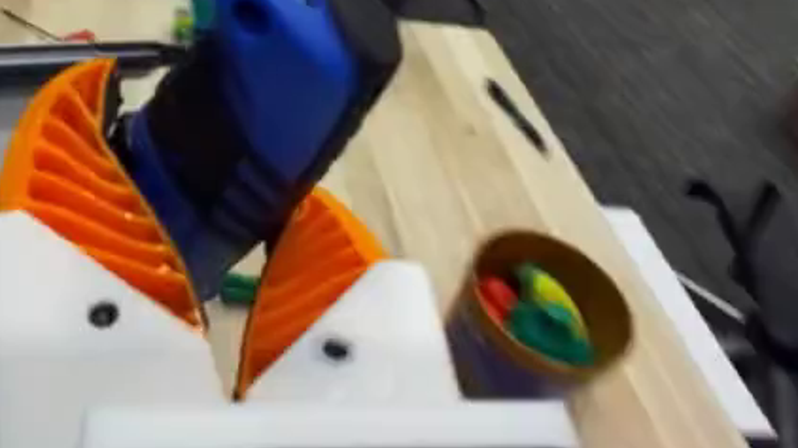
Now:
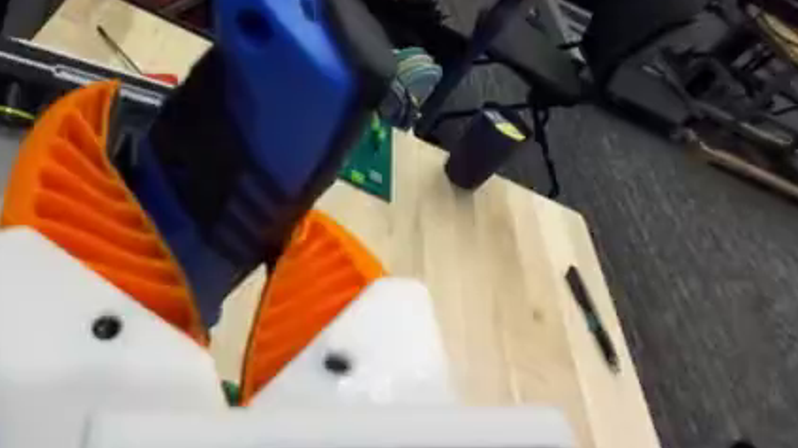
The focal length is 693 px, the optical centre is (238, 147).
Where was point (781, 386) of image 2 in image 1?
[721, 119]
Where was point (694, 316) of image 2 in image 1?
[633, 85]
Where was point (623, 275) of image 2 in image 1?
[560, 70]
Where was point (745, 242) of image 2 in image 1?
[662, 3]
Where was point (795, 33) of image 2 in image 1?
out of view
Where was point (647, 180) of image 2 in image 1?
out of view
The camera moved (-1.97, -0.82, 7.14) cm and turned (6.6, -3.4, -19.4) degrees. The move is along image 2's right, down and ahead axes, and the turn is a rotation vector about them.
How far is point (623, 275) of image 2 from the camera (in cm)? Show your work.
Same point in image 1: (560, 70)
Lens distortion: small
Without the rotation = (560, 70) rotated by (-6.6, 3.4, 19.4) degrees = (606, 269)
Shift in x = 606 - 623 = -17 px
Pixels from centre = 606 - 238 = 368 px
Depth = (focal length · move right - pixels from centre · move ahead) / shift = (693 · (-1.97) - 368 · 7.14) / (-17) = (-1365.21 - 2627.52) / (-17) = -3992.73 / (-17) = 234.9 cm
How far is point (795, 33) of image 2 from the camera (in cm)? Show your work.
Same point in image 1: out of view, so can't triangulate
Depth ≈ 324.1 cm
